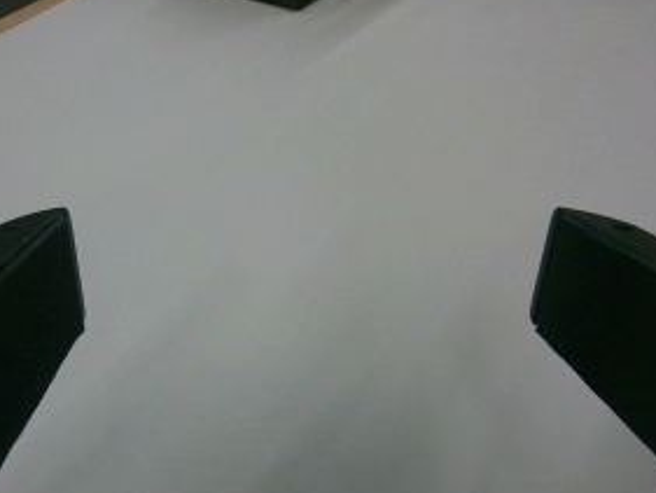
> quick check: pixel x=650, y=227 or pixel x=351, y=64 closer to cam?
pixel x=650, y=227
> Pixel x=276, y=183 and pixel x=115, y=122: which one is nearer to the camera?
pixel x=276, y=183
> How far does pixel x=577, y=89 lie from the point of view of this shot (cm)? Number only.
21.7
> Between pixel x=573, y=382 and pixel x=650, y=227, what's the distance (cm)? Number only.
6.2
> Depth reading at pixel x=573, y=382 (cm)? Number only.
13.4
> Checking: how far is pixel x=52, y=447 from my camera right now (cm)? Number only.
13.3
